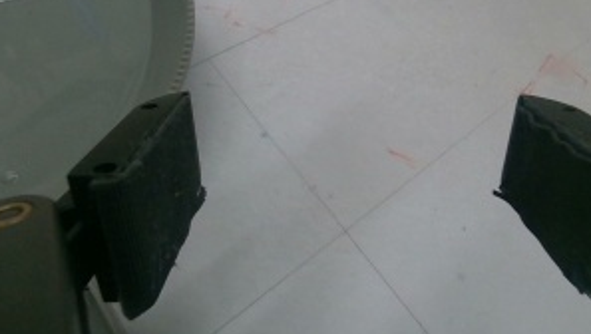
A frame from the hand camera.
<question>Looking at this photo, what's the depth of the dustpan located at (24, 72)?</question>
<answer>17.1 cm</answer>
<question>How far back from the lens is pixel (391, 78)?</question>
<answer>19.4 cm</answer>
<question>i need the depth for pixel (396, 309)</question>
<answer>15.2 cm</answer>
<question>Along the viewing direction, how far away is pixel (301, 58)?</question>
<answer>19.1 cm</answer>
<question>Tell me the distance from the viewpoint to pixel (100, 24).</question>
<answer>18.4 cm</answer>
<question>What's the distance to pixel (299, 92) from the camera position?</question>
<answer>18.4 cm</answer>
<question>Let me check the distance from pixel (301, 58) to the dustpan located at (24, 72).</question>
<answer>10.8 cm</answer>
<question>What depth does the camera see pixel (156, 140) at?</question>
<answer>8.8 cm</answer>
